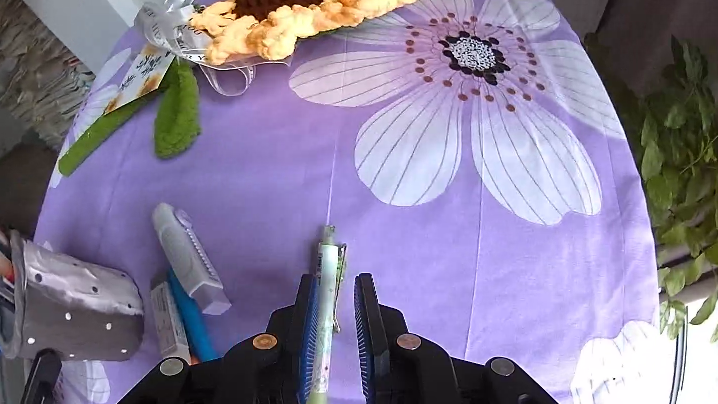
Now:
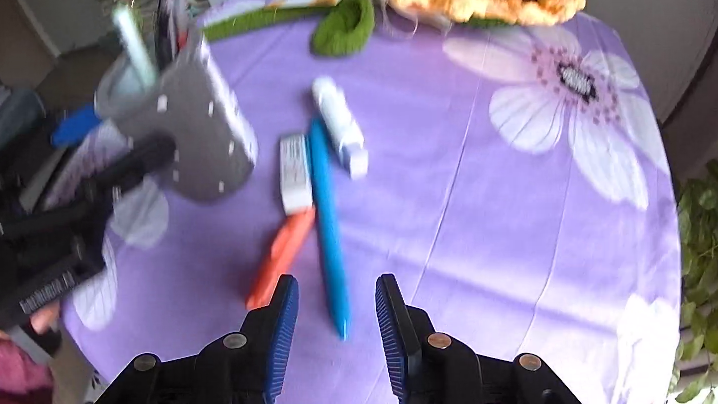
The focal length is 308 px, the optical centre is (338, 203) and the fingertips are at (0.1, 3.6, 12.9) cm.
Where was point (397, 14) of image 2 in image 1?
[221, 70]
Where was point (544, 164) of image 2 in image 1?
[442, 212]
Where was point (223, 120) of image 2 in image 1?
[86, 310]
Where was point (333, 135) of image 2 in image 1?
[181, 282]
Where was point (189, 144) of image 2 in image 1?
[72, 341]
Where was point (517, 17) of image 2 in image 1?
[355, 20]
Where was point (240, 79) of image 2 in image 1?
[109, 208]
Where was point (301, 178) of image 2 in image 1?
[172, 338]
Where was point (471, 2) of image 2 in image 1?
[288, 28]
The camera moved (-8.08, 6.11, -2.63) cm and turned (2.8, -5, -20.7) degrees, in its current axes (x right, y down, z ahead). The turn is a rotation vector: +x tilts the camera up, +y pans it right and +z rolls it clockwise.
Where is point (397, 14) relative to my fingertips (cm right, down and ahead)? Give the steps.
In image 1: (221, 70)
Lens distortion: too large to triangulate
Estimated depth ~ 24.0 cm
Right of the camera ~ 5.4 cm
Down from the camera ~ -17.2 cm
Offset = (right, down, depth) - fingertips = (5.4, -17.2, 24.0) - (0.1, 3.6, 12.9) = (5.3, -20.8, 11.1) cm
Between the fingers? no
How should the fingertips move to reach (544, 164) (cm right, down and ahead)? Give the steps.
In image 1: (442, 212)
Lens distortion: too large to triangulate
Estimated depth ~ 17.5 cm
Right of the camera ~ 14.1 cm
Down from the camera ~ -2.7 cm
Offset = (right, down, depth) - fingertips = (14.1, -2.7, 17.5) - (0.1, 3.6, 12.9) = (14.0, -6.3, 4.6) cm
Between the fingers? no
